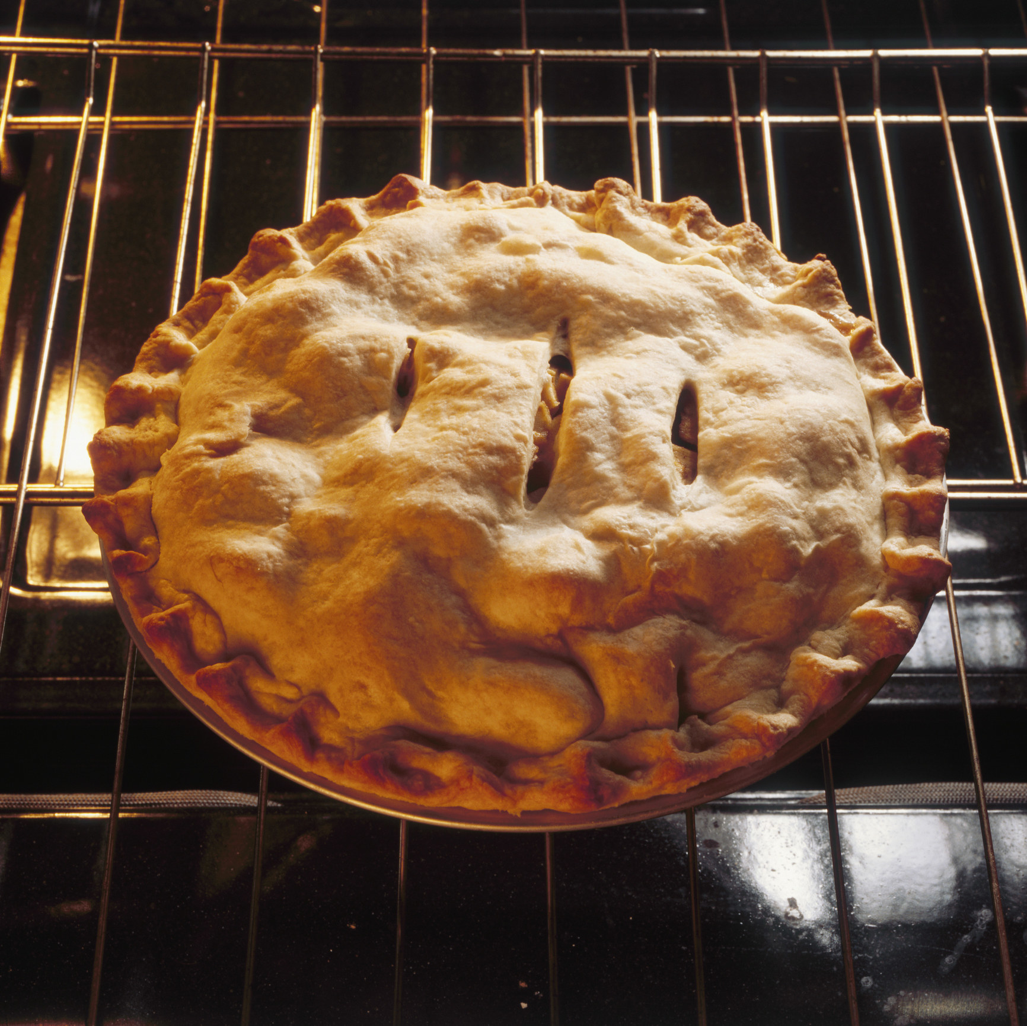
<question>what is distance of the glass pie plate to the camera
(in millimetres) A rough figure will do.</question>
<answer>376 mm</answer>
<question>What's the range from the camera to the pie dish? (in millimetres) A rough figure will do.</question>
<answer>402 mm</answer>
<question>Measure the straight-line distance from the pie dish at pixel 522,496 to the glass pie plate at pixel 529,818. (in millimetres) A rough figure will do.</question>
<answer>91 mm</answer>
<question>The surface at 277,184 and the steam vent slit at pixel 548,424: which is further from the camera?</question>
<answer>the surface at 277,184</answer>
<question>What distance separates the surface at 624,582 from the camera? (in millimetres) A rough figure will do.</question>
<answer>391 mm</answer>
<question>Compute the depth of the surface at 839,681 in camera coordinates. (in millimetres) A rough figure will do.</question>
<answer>382 mm</answer>
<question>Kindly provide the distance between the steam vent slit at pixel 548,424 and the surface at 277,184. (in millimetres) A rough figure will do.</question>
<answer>264 mm</answer>
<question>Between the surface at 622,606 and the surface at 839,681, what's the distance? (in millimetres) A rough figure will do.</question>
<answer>62 mm</answer>
